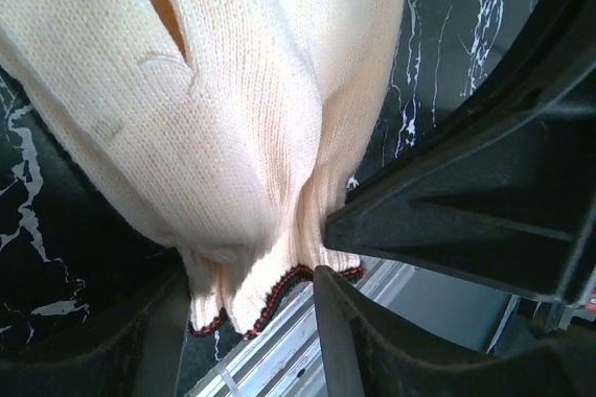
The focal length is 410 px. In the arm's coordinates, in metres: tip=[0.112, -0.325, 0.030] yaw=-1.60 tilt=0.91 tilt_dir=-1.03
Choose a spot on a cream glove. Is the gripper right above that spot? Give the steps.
Cream glove: at (213, 98)
Spot straight below the gripper: (251, 273)
Gap right in the image ≈ -0.017 m
Gap up in the image ≈ 0.064 m
Image right, in the arm's axes = (cos(yaw), sin(yaw)) = (cos(-1.60), sin(-1.60)) = (-0.029, -1.000)
Image up, in the arm's axes = (-sin(yaw), cos(yaw)) = (1.000, -0.029)
Move = gap right × image right + gap up × image up = -0.017 × (-0.029, -1.000) + 0.064 × (1.000, -0.029) = (0.064, 0.015) m
Target = tip + move = (0.112, -0.325) + (0.064, 0.015) = (0.176, -0.310) m
Distance to move = √(0.064² + 0.015²) = 0.066 m
Lined up (within 0.02 m)? 0.066 ≥ 0.02, so no
